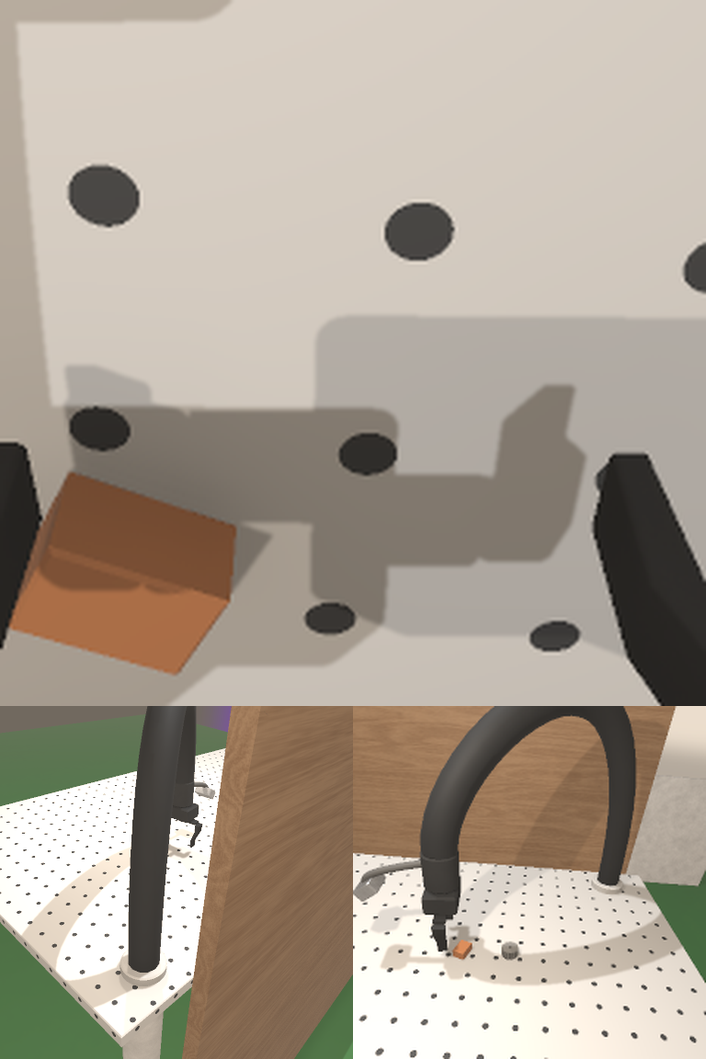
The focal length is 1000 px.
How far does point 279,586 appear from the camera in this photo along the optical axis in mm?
204

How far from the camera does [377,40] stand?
13.2 cm

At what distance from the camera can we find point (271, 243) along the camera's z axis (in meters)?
0.152

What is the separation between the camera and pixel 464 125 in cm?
14.1

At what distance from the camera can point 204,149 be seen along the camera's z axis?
0.142 meters

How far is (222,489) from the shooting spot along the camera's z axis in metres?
0.186

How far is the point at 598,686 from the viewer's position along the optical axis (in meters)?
0.229

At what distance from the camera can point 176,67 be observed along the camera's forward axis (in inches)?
5.26
